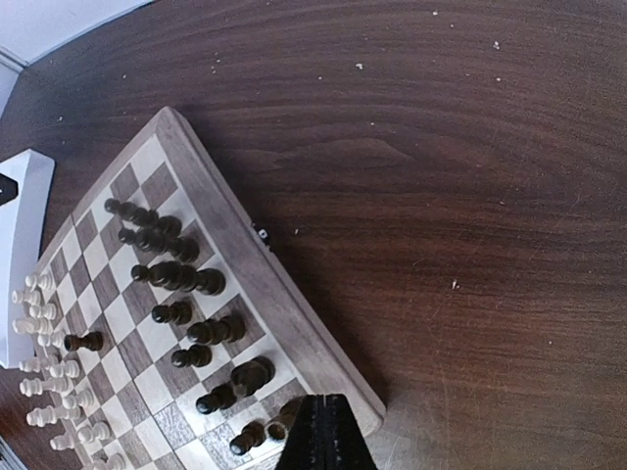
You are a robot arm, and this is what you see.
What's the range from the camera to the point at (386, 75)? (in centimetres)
Around 22.5 centimetres.
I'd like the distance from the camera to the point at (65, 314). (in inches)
Roughly 9.5 inches.
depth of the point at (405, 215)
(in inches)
Maybe 8.0 inches.
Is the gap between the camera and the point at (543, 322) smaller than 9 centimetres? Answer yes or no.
no
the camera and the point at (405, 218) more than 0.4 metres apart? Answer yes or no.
no
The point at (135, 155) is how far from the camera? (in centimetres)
It's roughly 24.7 centimetres from the lens.
